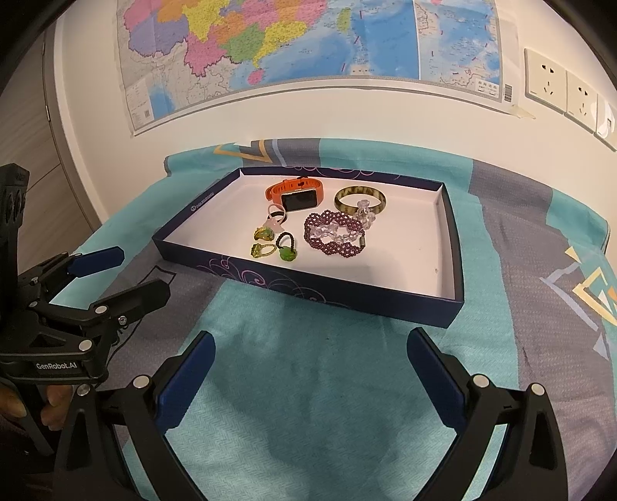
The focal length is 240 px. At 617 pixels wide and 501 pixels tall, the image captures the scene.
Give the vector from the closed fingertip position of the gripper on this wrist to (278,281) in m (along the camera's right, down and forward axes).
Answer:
(-0.025, -0.025, 0.049)

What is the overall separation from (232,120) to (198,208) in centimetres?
25.3

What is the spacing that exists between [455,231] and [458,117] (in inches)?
9.00

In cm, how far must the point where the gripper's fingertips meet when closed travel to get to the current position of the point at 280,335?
4.1

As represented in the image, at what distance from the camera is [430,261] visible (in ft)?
0.641

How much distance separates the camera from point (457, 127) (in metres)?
0.263

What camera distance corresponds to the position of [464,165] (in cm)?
28.2

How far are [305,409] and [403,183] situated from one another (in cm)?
26.5

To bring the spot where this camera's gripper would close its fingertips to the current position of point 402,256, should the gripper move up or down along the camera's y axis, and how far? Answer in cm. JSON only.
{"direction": "up", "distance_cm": 4.5}

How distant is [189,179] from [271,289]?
396mm

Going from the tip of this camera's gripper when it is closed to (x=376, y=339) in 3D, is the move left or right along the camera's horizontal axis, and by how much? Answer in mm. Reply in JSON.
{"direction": "right", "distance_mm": 44}

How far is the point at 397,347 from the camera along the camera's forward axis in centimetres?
14.4

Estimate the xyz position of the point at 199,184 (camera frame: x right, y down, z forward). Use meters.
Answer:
(-0.215, -0.160, 0.405)

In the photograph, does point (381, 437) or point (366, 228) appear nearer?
point (381, 437)

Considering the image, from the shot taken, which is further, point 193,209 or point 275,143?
point 275,143

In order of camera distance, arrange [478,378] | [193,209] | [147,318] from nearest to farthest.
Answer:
1. [478,378]
2. [147,318]
3. [193,209]

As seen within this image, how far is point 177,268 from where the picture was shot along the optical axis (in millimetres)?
226

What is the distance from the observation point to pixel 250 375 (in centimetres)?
14.1

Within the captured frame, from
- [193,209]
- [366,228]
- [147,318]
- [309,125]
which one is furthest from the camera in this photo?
[309,125]

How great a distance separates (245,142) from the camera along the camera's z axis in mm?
416

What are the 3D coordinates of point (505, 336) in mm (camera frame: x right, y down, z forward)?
(150, 54, 129)

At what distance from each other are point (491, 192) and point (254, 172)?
1.245ft

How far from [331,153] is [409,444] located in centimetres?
39.0

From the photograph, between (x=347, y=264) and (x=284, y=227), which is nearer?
(x=347, y=264)

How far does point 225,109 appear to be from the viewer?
38.3 centimetres

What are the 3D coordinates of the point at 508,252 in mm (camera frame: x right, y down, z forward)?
(214, -15, 188)

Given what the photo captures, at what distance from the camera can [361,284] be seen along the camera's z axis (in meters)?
0.147
